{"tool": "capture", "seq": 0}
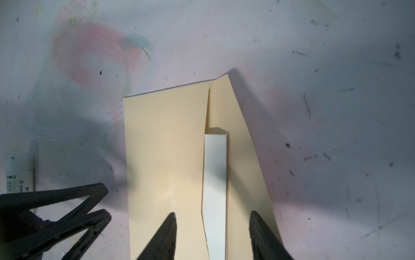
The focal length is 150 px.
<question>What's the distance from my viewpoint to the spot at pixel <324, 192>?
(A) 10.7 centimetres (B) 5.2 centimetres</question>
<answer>A</answer>
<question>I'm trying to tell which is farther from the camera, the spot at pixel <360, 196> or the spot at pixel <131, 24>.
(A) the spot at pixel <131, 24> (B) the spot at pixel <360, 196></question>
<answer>A</answer>
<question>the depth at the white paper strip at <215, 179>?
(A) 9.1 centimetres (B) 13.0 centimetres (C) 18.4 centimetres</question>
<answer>B</answer>
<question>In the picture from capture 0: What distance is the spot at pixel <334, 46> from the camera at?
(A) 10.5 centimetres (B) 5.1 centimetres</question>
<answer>A</answer>
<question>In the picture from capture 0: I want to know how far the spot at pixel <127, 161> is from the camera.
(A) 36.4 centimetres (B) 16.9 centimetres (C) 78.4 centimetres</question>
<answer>B</answer>
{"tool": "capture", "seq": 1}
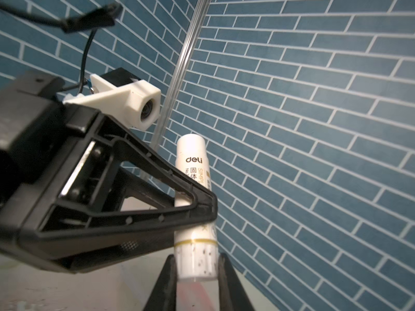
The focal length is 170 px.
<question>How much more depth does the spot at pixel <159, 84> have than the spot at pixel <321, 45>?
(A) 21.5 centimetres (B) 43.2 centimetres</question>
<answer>A</answer>
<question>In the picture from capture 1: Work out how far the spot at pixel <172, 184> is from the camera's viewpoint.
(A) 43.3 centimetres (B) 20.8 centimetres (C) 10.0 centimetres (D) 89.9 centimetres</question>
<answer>C</answer>
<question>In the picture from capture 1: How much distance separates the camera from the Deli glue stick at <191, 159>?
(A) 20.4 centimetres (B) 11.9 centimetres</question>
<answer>B</answer>
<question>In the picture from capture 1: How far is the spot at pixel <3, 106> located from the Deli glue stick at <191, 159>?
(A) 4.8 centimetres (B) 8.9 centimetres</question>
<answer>B</answer>
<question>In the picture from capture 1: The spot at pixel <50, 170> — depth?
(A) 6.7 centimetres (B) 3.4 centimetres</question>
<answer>A</answer>
